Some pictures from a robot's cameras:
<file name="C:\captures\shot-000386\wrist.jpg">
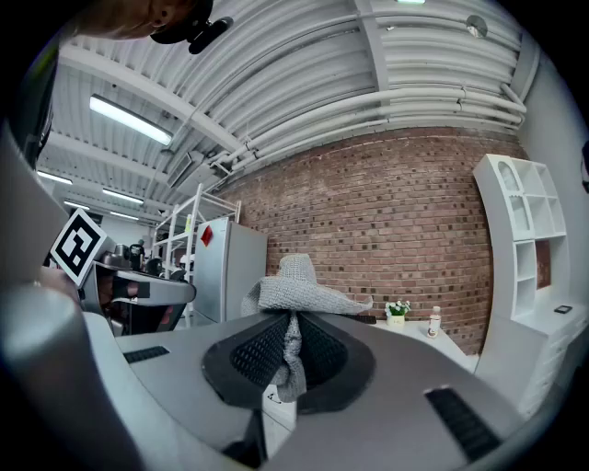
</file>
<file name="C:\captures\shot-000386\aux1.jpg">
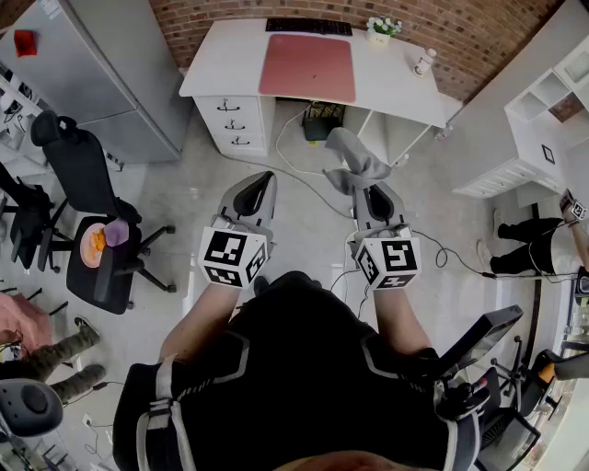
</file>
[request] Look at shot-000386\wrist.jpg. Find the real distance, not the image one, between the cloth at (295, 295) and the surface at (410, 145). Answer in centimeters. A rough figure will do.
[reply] Around 173 centimetres, point to point.
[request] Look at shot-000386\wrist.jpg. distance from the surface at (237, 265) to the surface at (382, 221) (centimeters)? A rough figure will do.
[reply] Around 126 centimetres, point to point.
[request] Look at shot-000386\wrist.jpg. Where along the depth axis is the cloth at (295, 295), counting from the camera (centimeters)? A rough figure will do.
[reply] I'd estimate 8 centimetres.
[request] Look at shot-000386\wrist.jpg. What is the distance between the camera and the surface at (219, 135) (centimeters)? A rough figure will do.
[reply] I'd say 142 centimetres.
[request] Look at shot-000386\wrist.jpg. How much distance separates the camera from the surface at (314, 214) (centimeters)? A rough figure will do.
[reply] About 134 centimetres from the camera.
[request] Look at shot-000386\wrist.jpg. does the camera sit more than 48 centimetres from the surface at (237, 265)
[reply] Yes.
